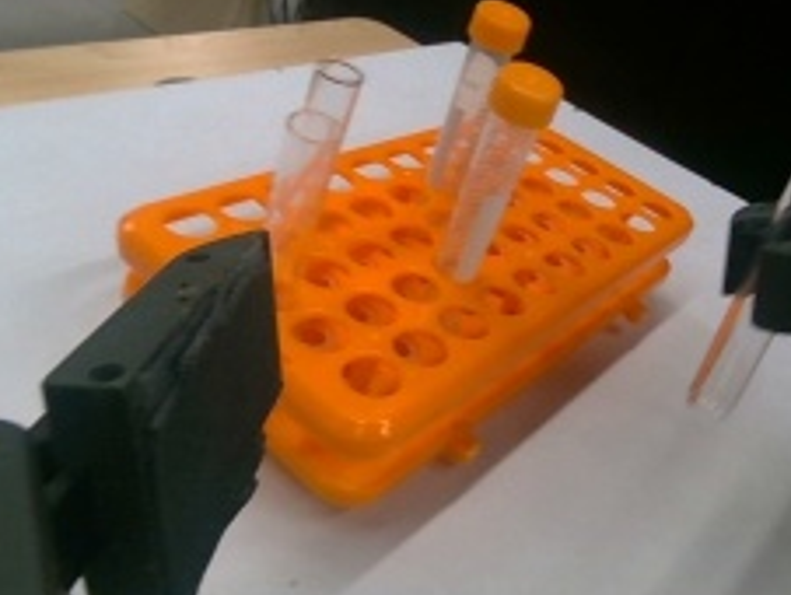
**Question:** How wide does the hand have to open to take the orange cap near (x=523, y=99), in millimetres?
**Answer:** Somewhere near 20 mm.

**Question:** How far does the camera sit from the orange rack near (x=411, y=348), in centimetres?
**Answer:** 24.8 cm or so.

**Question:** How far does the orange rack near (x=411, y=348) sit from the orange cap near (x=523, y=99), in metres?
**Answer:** Best guess: 0.087 m.

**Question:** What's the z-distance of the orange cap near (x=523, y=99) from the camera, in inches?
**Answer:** About 8.9 in from the camera.

